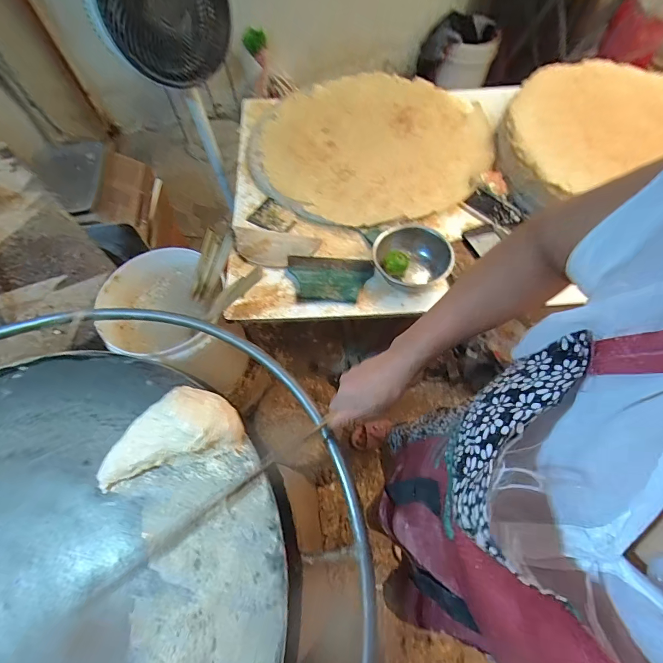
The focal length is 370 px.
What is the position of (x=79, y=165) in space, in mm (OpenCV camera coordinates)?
(-820, -539, 1207)

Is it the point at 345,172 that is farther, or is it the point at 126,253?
the point at 126,253

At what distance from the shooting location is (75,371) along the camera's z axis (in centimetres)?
54.6

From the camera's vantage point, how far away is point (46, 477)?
0.47 meters

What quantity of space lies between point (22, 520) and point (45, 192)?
617mm

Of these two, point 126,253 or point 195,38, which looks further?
point 126,253

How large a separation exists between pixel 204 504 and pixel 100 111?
2.50m

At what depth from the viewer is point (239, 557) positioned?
42.5 cm

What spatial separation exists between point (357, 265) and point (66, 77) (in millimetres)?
2191

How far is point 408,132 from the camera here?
107.4 centimetres

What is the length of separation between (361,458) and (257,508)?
86.2 centimetres

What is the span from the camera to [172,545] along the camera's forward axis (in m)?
0.43

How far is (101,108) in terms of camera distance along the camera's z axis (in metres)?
2.10

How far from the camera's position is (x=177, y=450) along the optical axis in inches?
17.99

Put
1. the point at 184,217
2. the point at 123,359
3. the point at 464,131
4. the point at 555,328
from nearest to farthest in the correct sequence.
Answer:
1. the point at 555,328
2. the point at 123,359
3. the point at 464,131
4. the point at 184,217

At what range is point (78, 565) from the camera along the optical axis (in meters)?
0.42

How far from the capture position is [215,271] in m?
0.85

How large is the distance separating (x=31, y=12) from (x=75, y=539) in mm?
2405

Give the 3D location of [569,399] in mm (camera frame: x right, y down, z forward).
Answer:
(143, 41, 221)

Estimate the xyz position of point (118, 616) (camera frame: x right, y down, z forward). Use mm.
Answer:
(-233, 311, 400)

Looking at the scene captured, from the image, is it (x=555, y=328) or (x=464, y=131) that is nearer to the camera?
(x=555, y=328)

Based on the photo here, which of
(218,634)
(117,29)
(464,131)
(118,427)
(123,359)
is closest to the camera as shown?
(218,634)

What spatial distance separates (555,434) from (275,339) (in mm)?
1309
